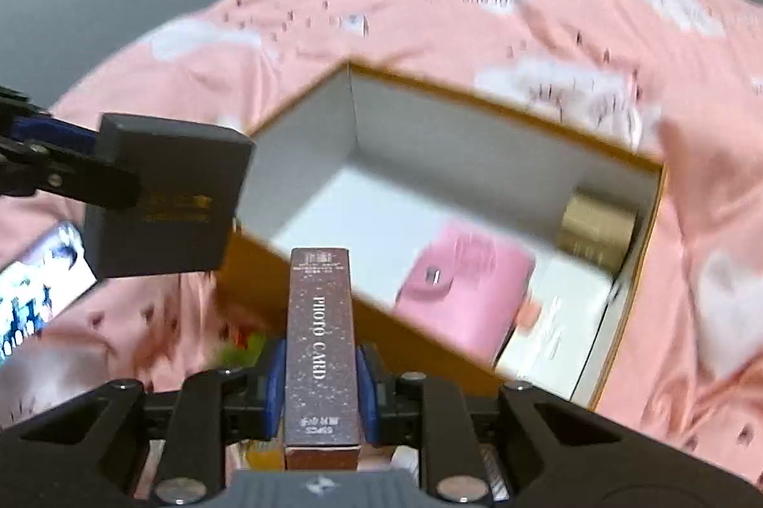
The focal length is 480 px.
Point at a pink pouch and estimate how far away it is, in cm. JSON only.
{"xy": [466, 294], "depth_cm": 31.8}
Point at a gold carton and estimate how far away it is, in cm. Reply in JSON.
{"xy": [597, 222], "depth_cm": 33.0}
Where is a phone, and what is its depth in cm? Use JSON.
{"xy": [11, 301], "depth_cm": 32.6}
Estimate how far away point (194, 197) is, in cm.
20.5
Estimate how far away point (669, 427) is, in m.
0.246
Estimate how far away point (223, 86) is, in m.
0.546
